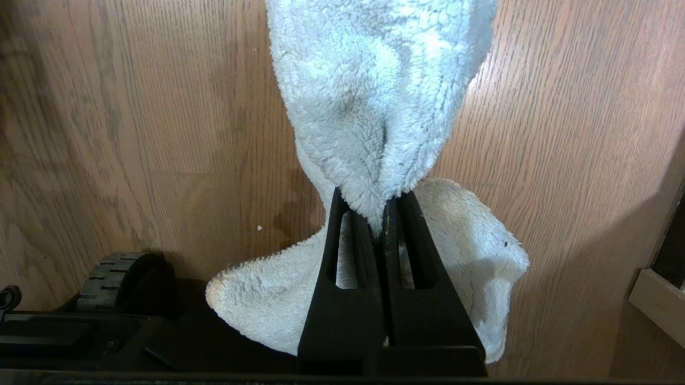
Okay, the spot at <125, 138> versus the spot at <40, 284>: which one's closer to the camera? the spot at <125, 138>
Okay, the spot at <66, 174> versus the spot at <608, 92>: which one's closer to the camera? the spot at <608, 92>
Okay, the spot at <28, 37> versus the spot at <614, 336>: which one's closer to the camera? the spot at <28, 37>
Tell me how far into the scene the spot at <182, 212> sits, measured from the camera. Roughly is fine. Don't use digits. fifty-three centimetres
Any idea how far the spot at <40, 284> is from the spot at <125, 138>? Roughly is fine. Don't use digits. thirty-three centimetres
